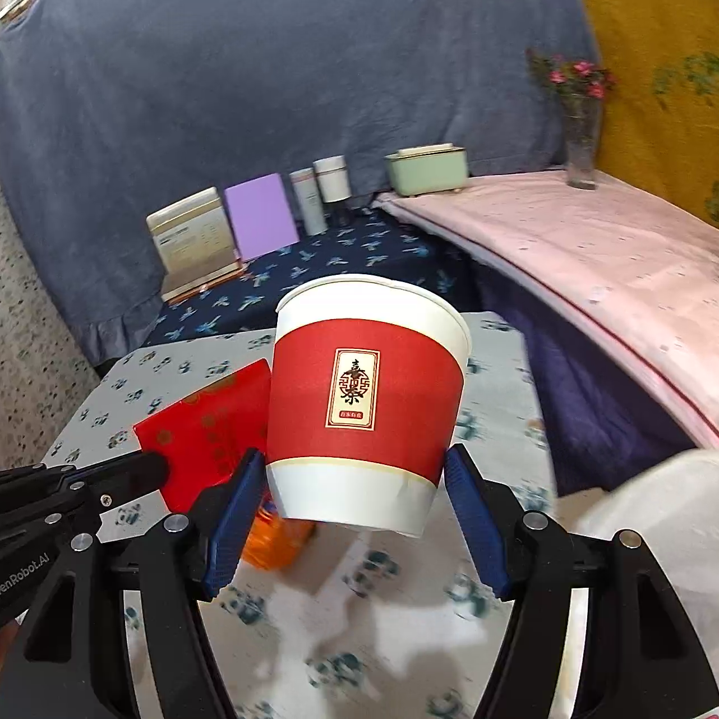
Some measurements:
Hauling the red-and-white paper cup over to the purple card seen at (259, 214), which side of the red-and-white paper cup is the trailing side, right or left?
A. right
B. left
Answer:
A
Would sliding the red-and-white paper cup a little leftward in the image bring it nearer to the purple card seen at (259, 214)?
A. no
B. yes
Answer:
B
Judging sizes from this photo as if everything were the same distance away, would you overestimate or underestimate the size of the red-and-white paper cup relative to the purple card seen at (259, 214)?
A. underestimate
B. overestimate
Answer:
B
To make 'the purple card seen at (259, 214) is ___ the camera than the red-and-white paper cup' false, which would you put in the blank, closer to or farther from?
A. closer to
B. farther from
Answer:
A
